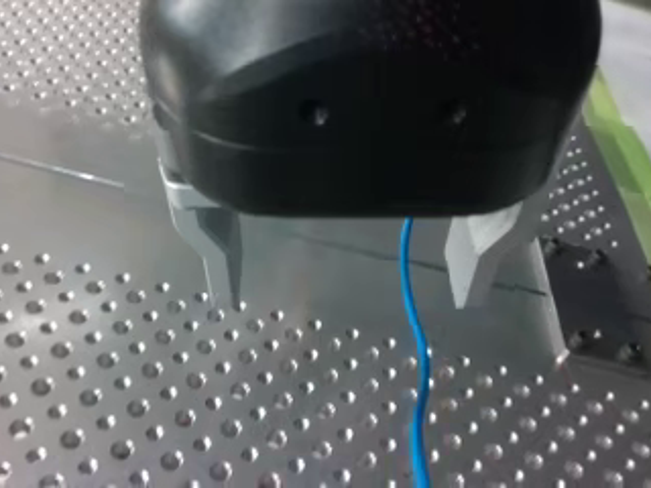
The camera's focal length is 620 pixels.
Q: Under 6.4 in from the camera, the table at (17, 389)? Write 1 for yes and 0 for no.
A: 0
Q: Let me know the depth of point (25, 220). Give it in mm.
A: Approximately 318 mm.
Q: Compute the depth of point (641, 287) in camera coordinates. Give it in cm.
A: The depth is 41.0 cm.
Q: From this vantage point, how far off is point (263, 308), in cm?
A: 31.5 cm from the camera.
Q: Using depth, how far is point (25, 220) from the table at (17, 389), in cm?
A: About 10.4 cm, straight-line.
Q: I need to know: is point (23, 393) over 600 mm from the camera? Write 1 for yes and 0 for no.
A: 0
